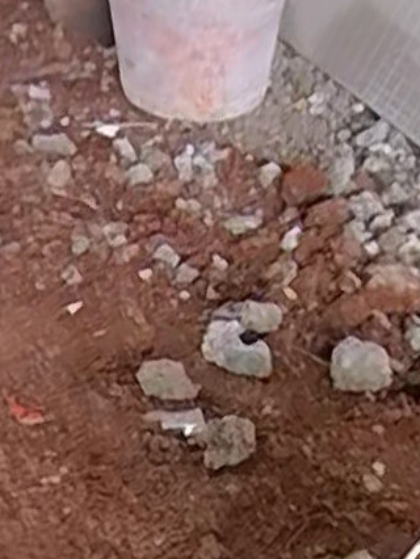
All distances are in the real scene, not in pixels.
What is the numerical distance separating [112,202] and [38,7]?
60.0 centimetres

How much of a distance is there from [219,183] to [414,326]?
1.029ft

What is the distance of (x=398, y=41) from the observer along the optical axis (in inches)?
42.54

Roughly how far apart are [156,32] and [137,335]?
417 millimetres

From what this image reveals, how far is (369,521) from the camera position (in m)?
0.543

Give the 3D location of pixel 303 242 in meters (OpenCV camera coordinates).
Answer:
(0.094, -0.036, 0.826)

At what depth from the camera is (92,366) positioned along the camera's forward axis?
693mm

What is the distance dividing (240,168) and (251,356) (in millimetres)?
362

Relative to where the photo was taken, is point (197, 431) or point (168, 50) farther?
point (168, 50)

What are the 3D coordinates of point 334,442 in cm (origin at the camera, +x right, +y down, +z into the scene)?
(9.3, 12.3, 60.6)

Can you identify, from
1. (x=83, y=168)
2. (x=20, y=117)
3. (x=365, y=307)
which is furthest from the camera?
(x=20, y=117)

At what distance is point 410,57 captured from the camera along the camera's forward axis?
41.41 inches

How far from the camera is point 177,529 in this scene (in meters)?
0.554

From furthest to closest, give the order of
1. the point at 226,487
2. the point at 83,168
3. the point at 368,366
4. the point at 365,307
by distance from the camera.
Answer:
the point at 83,168 → the point at 365,307 → the point at 368,366 → the point at 226,487

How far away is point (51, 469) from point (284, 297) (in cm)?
27.3

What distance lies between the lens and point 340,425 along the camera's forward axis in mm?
622

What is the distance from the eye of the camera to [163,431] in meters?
0.617

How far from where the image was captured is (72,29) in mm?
1281

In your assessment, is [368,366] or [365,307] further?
[365,307]

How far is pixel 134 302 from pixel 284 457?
0.232 metres

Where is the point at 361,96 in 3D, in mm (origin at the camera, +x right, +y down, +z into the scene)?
(204, -243, 1130)

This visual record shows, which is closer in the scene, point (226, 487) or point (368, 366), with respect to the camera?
point (226, 487)

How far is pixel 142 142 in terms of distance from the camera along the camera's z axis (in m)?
1.032
